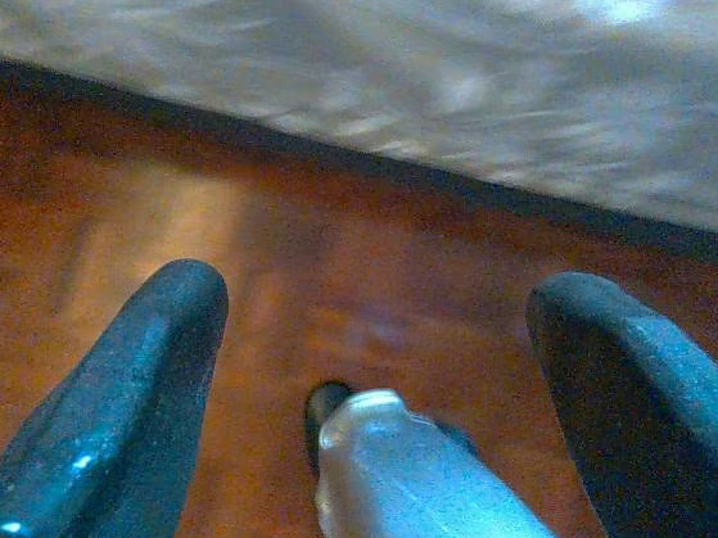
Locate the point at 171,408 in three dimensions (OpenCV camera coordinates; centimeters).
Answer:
(-2.5, 1.8, 6.8)

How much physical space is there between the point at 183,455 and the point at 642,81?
334 millimetres

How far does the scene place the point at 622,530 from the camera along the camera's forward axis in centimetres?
7.7

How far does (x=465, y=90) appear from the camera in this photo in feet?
1.17

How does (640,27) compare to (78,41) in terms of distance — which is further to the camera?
(78,41)

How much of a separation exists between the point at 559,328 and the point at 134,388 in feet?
0.23

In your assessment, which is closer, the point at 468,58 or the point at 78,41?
the point at 468,58

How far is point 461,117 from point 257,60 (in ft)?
0.51

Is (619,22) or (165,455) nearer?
(165,455)

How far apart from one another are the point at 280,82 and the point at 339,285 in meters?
0.29

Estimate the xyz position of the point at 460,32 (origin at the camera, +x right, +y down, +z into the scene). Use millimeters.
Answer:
(59, -137, 302)

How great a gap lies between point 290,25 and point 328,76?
0.06m

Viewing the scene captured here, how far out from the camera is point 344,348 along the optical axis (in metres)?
0.65

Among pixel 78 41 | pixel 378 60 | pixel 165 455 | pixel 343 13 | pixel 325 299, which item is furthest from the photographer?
pixel 325 299

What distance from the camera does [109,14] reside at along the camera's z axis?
363 mm

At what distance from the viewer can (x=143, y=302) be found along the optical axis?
78mm

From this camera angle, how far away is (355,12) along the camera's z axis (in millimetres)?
305

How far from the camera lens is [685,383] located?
2.57 inches

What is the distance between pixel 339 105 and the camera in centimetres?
41.6

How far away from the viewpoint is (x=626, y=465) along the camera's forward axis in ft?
0.24

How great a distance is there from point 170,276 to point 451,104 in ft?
1.07

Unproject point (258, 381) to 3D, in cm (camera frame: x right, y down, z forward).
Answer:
(-12.3, 13.9, 64.3)

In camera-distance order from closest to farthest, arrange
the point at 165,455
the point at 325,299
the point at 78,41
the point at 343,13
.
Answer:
the point at 165,455, the point at 343,13, the point at 78,41, the point at 325,299
